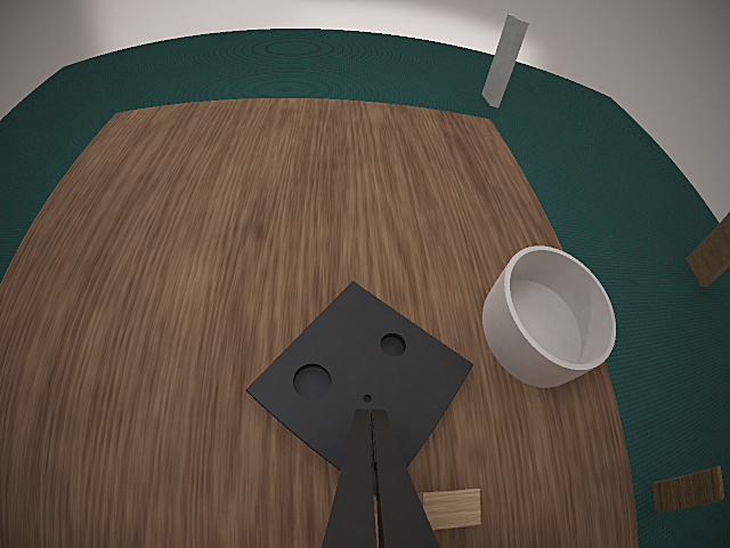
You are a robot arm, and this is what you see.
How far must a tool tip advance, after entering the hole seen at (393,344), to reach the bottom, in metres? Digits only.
0.007

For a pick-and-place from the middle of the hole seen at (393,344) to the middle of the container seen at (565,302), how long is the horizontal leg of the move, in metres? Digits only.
0.127

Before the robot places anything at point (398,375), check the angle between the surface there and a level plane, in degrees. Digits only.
0

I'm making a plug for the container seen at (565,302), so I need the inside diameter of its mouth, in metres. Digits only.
0.098

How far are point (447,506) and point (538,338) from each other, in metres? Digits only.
0.151

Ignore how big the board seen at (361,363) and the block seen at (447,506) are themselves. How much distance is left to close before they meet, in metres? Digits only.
0.016

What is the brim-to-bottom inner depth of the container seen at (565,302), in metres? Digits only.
0.041

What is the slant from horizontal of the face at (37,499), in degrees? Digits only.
0

